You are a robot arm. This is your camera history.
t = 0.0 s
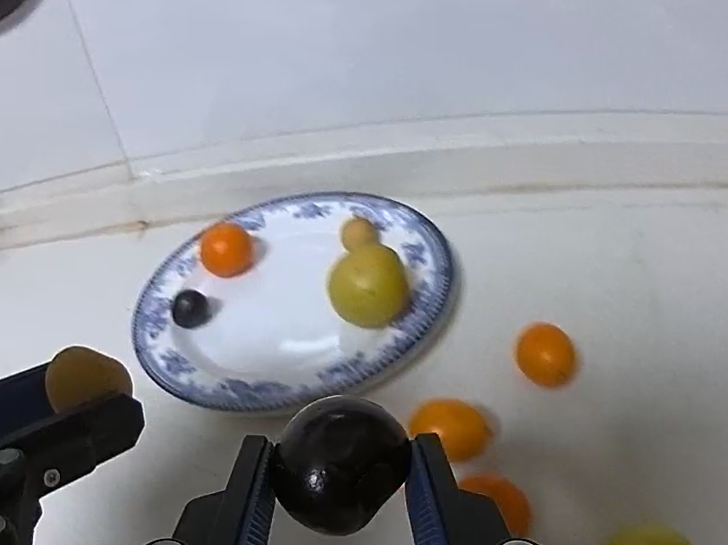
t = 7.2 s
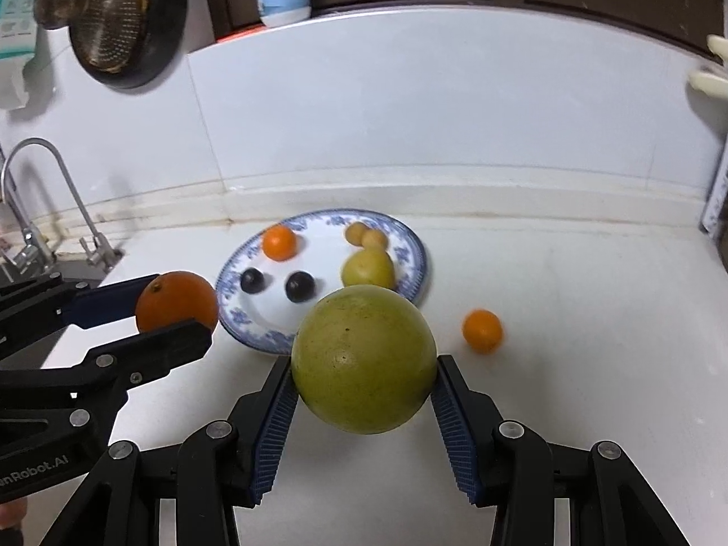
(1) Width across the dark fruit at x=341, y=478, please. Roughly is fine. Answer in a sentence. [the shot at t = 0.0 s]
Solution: The breadth of the dark fruit at x=341, y=478 is about 3 centimeters.
